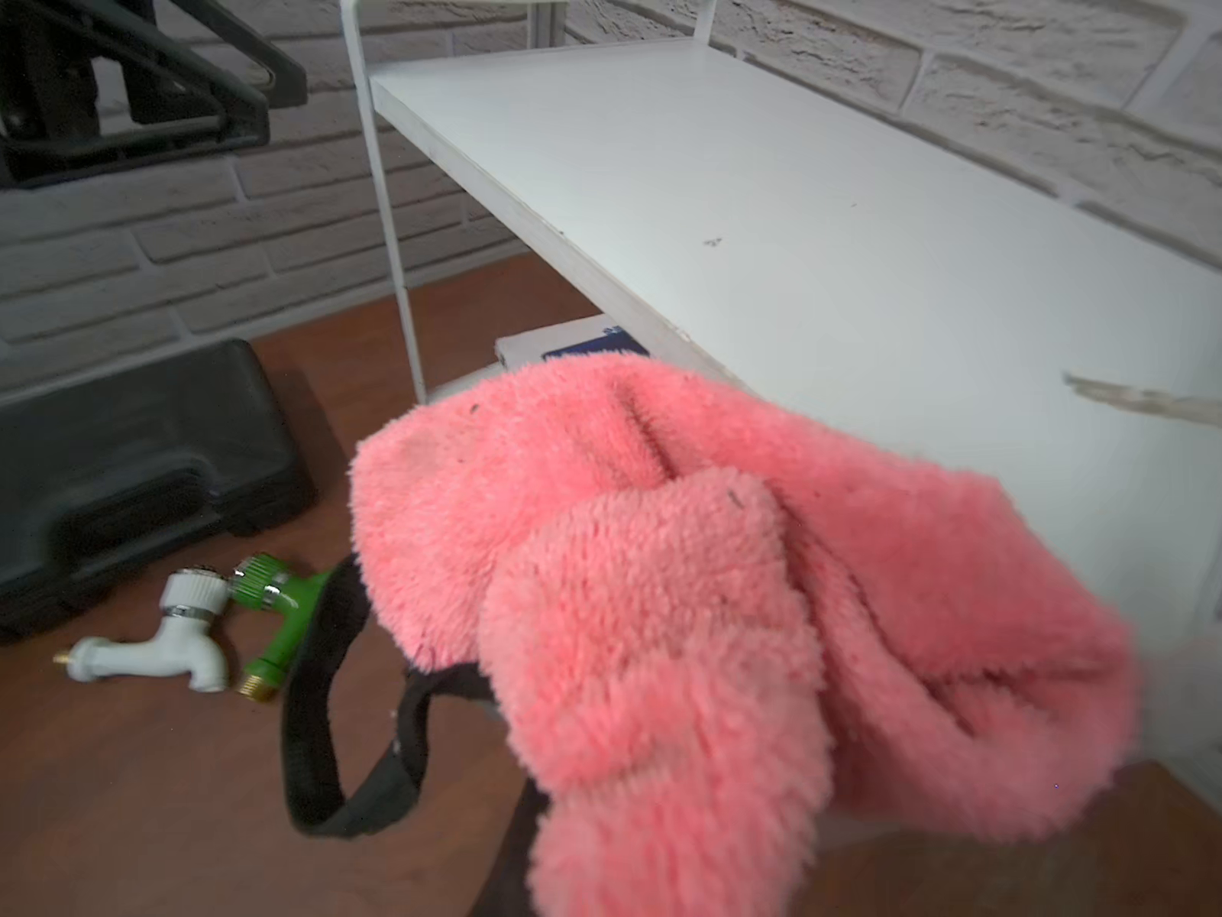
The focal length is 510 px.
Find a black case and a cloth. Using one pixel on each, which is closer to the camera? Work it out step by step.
Black case: at (83, 479), depth ≈ 39.2 cm
Cloth: at (771, 622), depth ≈ 6.3 cm
Compare the depths: 6.3 < 39.2
Closer: cloth
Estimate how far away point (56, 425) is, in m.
0.416
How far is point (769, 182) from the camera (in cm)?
20.0
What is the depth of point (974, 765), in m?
0.064
